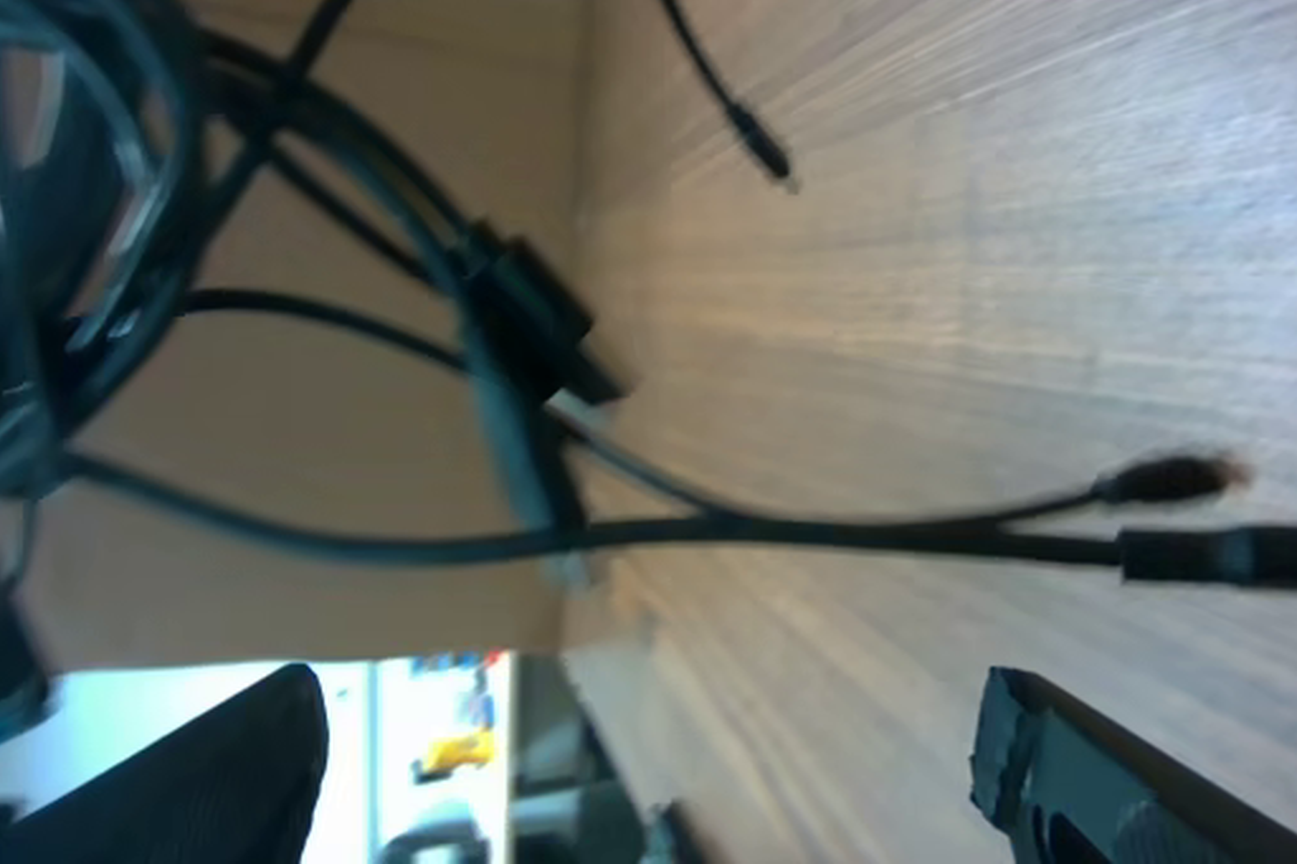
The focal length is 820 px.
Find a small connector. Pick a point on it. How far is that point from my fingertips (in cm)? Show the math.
Where the fingertips would meet: pixel (661, 707), depth ≈ 9.5 cm
Small connector: pixel (1174, 480), depth ≈ 22.8 cm
Forward = object depth − fingertip depth = 22.8 − 9.5 = 13.3 cm
Right of the fingertips ≈ 14.3 cm
Down from the fingertips ≈ -1.4 cm
Distance = √(forward² + right² + down²) = √(13.3² + 14.3² + (-1.4)²) = 19.6 cm
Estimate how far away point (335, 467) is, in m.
0.86
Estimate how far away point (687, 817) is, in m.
0.59
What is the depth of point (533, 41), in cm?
86.5
